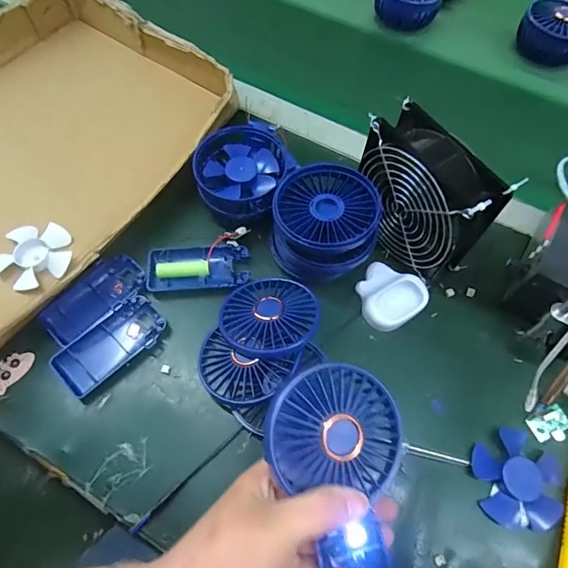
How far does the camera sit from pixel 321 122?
1.691ft

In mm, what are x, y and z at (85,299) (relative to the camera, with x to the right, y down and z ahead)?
(-182, 14, 400)

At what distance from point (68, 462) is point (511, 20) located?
0.75 metres

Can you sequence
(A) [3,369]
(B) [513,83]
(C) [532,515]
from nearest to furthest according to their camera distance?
(C) [532,515] < (A) [3,369] < (B) [513,83]

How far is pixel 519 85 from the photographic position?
1.742 ft

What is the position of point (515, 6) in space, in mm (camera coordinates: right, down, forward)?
(326, -390, 612)

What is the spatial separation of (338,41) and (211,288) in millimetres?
445

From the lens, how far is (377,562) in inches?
10.64

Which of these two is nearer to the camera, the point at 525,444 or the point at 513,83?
the point at 525,444

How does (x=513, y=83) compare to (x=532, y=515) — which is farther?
(x=513, y=83)

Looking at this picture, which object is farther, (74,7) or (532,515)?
(74,7)

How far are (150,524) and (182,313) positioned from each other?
0.563ft

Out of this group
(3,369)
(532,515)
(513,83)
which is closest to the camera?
(532,515)

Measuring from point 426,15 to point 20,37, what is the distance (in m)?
0.52

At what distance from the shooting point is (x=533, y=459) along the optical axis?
0.34 meters

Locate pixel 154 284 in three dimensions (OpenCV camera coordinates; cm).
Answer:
(-12.1, 0.0, 40.6)

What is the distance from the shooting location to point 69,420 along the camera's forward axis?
356 millimetres

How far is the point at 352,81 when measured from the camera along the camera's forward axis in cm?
64.1

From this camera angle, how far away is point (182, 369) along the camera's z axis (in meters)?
0.38

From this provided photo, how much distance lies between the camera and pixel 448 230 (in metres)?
0.35

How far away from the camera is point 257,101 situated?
0.52m

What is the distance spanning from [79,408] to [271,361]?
0.538 feet

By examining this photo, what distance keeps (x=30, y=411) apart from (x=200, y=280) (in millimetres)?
178
